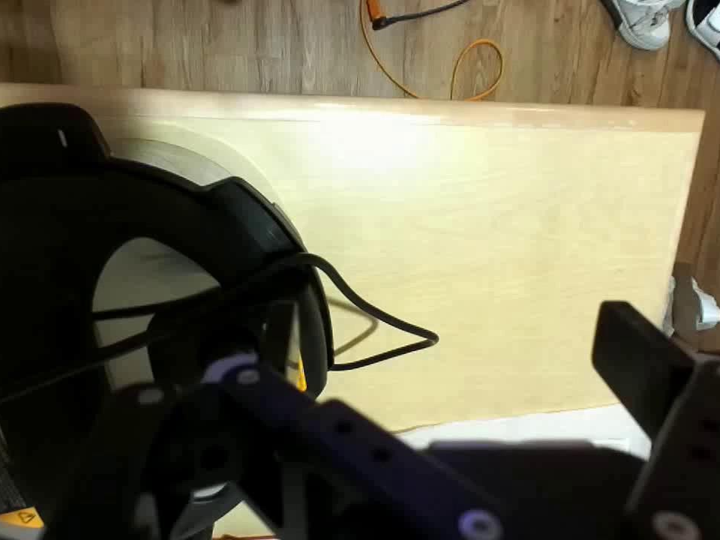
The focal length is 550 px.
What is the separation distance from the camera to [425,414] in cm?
68.0

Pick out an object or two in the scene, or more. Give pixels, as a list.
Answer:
- black cable (381, 316)

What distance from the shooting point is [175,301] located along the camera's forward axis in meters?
0.308

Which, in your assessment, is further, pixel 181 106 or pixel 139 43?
pixel 139 43

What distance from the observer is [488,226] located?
2.023ft

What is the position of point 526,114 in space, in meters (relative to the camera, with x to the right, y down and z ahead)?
(0.177, -0.165, 0.588)

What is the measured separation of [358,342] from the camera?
62.3cm

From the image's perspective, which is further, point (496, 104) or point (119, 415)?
point (496, 104)

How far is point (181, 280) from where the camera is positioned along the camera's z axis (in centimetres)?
30.6

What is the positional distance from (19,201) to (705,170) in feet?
6.364

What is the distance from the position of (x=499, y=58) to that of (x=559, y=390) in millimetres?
919

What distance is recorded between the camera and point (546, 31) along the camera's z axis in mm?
1362

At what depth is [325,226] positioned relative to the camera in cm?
56.5

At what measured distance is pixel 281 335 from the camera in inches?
5.39

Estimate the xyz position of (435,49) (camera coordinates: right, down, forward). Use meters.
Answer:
(0.176, -0.518, 1.294)

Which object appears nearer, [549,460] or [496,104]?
[549,460]

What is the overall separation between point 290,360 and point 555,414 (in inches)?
27.05

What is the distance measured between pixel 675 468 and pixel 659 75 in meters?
1.671
